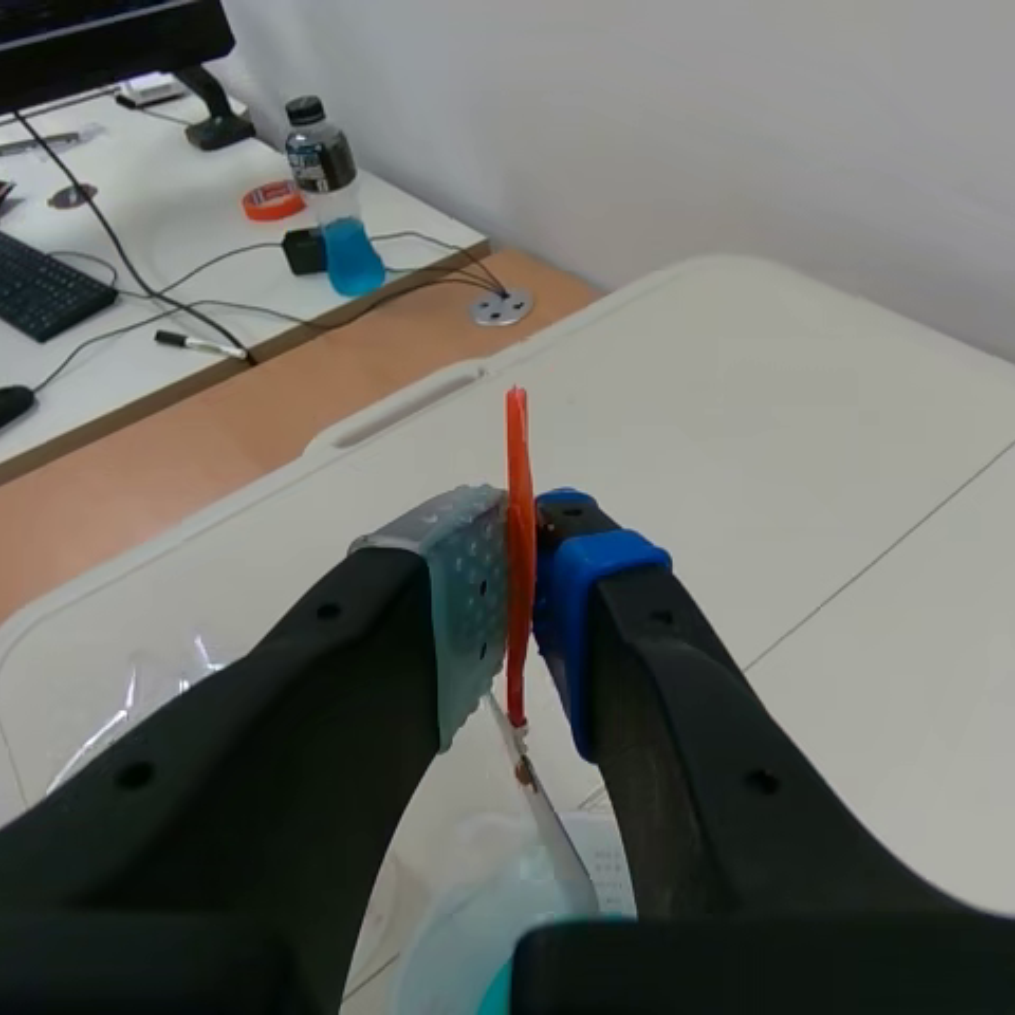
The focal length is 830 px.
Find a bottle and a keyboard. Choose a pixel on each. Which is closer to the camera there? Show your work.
Bottle: at (322, 163), depth ≈ 89.8 cm
Keyboard: at (11, 280), depth ≈ 108.9 cm
Compare the depths: 89.8 < 108.9
Answer: bottle
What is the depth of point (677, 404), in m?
0.493
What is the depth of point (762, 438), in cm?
46.8
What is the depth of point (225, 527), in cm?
44.7
